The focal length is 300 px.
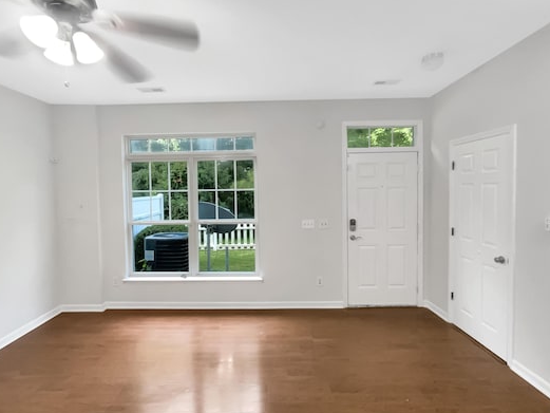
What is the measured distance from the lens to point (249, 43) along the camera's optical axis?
2.22 m

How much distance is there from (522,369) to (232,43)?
11.3 ft

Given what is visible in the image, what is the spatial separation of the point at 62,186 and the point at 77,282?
4.11ft

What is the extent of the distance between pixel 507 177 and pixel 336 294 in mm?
2194

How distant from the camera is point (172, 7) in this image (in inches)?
68.2

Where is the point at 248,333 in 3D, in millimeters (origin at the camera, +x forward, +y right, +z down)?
(3206, -293, 1347)

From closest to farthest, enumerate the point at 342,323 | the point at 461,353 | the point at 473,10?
1. the point at 473,10
2. the point at 461,353
3. the point at 342,323

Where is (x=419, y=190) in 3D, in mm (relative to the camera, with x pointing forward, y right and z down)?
(3872, 1799, -204)

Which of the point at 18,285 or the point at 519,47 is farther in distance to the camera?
the point at 18,285

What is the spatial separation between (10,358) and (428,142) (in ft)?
16.6

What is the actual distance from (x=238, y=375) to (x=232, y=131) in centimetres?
270

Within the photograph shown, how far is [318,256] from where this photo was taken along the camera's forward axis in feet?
12.7

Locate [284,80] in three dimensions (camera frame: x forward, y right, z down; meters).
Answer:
(3.03, 0.09, -1.29)

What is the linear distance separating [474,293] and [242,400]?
2.47 metres

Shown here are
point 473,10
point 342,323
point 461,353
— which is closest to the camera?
point 473,10

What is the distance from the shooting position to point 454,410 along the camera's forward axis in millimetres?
2179

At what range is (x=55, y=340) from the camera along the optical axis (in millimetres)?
3014

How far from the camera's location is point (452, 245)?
3.45 m

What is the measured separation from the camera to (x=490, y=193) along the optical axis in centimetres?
286

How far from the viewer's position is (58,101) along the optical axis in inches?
137

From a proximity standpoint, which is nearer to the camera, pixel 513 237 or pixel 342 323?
pixel 513 237

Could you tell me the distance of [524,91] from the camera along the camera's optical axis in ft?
8.07

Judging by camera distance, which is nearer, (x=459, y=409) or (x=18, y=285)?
(x=459, y=409)
